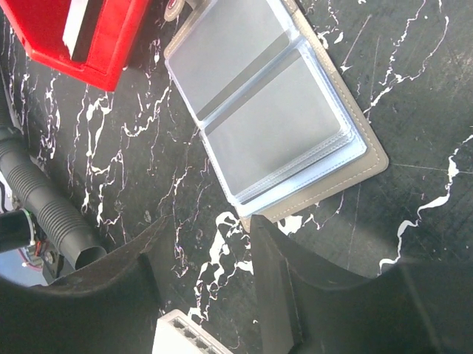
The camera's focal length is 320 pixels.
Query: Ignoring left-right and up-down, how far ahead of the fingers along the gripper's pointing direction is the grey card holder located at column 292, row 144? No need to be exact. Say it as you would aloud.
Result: fifty-two millimetres
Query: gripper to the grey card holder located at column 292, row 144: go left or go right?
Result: right
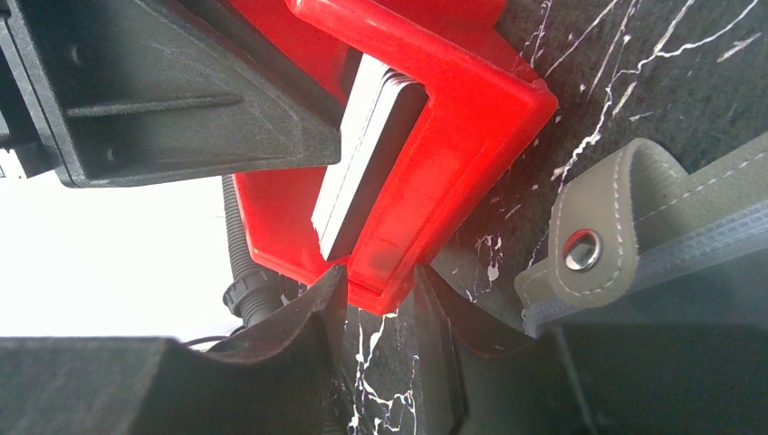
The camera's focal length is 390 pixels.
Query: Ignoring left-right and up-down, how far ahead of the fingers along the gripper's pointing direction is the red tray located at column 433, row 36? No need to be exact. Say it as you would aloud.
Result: twelve millimetres
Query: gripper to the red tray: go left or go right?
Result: right
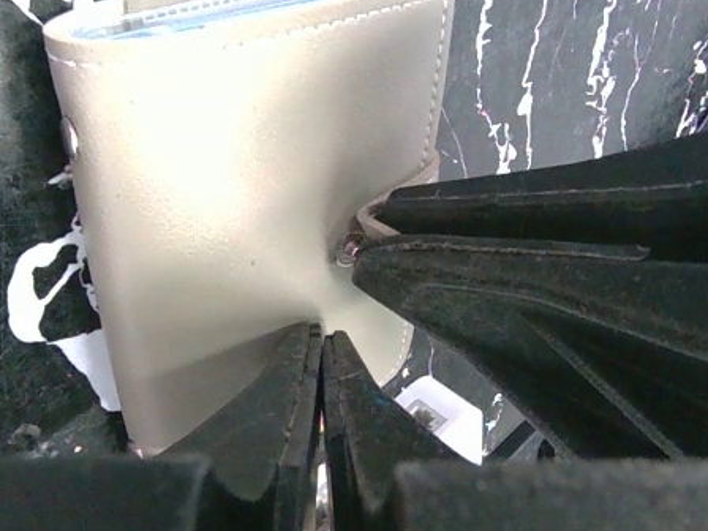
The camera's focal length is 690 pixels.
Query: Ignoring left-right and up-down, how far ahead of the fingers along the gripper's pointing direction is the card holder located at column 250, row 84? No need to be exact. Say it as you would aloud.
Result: ten millimetres
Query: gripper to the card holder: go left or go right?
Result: left
